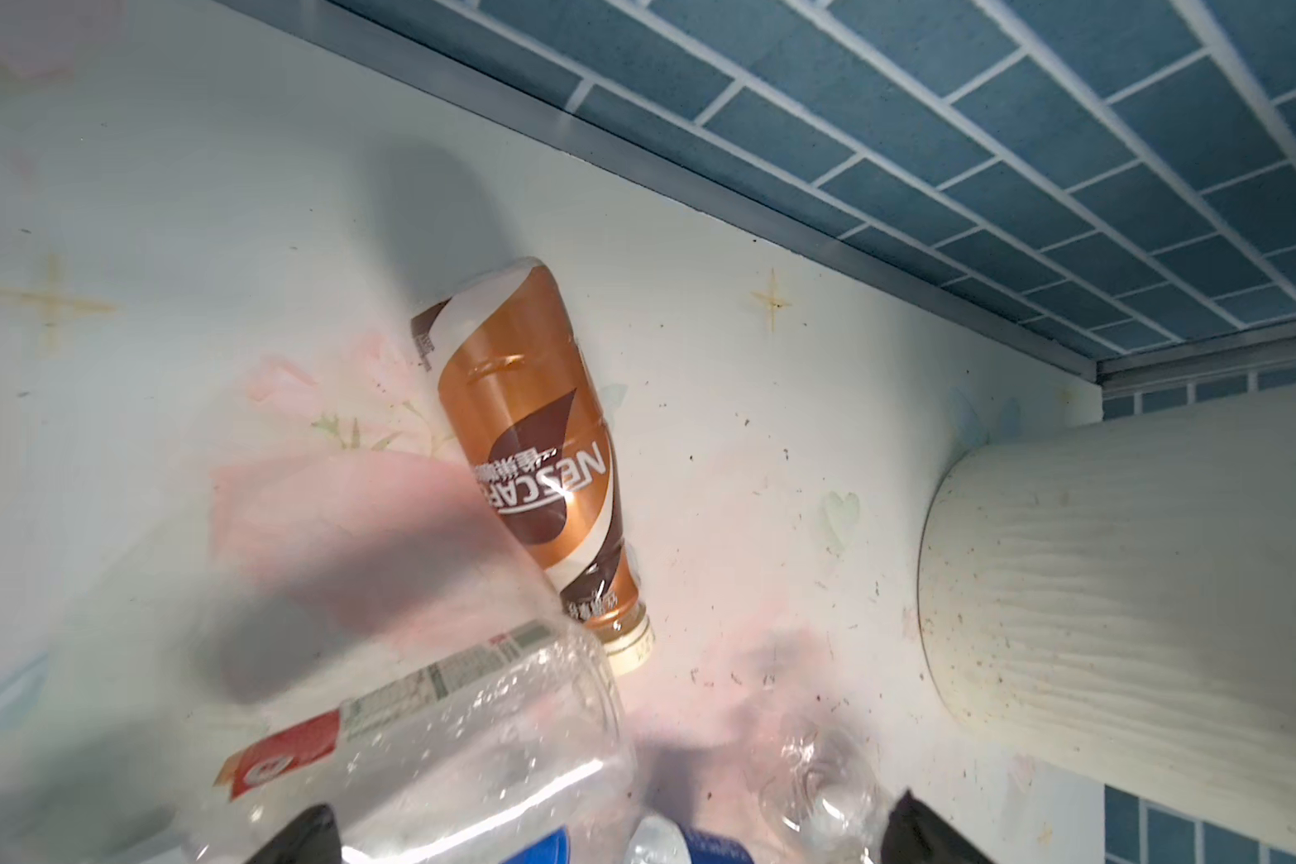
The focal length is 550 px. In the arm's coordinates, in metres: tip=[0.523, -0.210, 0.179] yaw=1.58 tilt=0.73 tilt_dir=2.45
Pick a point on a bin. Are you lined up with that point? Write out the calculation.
Bin: at (1169, 580)
Spot straight below the gripper: (439, 686)
Offset right in the picture ≈ 0.341 m
Offset up in the picture ≈ 0.028 m
Picture right, in the arm's axes = (cos(yaw), sin(yaw)) = (cos(1.58), sin(1.58)) = (-0.009, 1.000)
Picture up, in the arm's axes = (-sin(yaw), cos(yaw)) = (-1.000, -0.009)
Move = offset right × picture right + offset up × picture up = 0.341 × (-0.009, 1.000) + 0.028 × (-1.000, -0.009) = (-0.031, 0.341) m
Goal = tip + move = (0.523, -0.210) + (-0.031, 0.341) = (0.492, 0.131) m
Length of the move = √((-0.031)² + 0.341²) = 0.342 m
Lined up (within 0.02 m)? 0.342 ≥ 0.02, so no
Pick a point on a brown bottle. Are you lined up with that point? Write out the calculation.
Brown bottle: at (533, 444)
Spot straight below the gripper: (439, 686)
Offset right in the picture ≈ 0.030 m
Offset up in the picture ≈ 0.079 m
Picture right, in the arm's axes = (cos(yaw), sin(yaw)) = (cos(1.58), sin(1.58)) = (-0.009, 1.000)
Picture up, in the arm's axes = (-sin(yaw), cos(yaw)) = (-1.000, -0.009)
Move = offset right × picture right + offset up × picture up = 0.030 × (-0.009, 1.000) + 0.079 × (-1.000, -0.009) = (-0.079, 0.029) m
Goal = tip + move = (0.523, -0.210) + (-0.079, 0.029) = (0.444, -0.181) m
Length of the move = √((-0.079)² + 0.029²) = 0.084 m
Lined up (within 0.02 m)? 0.084 ≥ 0.02, so no
